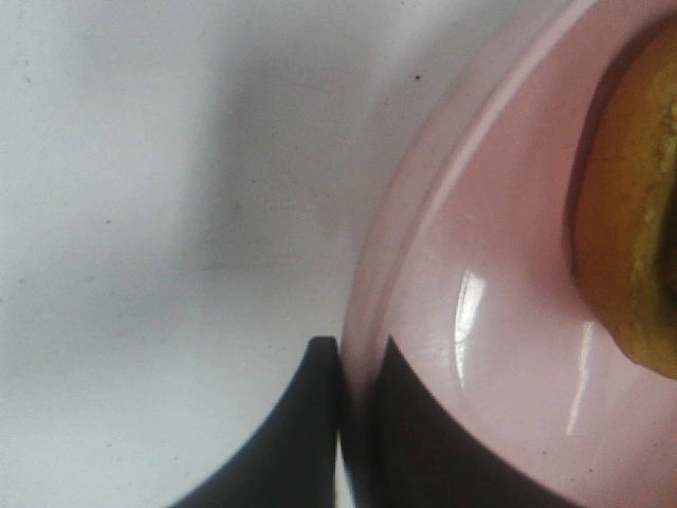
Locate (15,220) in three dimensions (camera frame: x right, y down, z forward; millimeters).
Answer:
(-76, -3, 126)

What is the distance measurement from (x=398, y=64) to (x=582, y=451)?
0.390 ft

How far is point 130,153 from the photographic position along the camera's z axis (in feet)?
0.436

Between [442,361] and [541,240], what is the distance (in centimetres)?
3.5

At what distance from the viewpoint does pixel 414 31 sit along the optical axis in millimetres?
157

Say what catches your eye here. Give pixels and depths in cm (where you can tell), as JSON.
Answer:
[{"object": "burger", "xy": [635, 212]}, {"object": "pink plate", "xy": [497, 319], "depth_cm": 12.3}]

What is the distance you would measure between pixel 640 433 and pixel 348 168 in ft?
0.359

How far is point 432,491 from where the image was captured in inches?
2.50

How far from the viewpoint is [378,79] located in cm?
15.6

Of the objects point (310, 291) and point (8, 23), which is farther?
point (310, 291)

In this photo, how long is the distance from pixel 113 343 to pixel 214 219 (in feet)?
0.140

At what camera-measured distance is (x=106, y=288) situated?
0.139 metres

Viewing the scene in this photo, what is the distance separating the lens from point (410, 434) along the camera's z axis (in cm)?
7.9

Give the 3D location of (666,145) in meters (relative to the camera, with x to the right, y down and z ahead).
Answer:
(0.066, -0.018, 0.107)

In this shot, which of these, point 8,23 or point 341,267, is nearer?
point 8,23

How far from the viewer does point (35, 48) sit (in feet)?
0.388

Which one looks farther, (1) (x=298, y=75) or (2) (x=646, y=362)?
(1) (x=298, y=75)

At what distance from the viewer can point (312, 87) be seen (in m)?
0.148
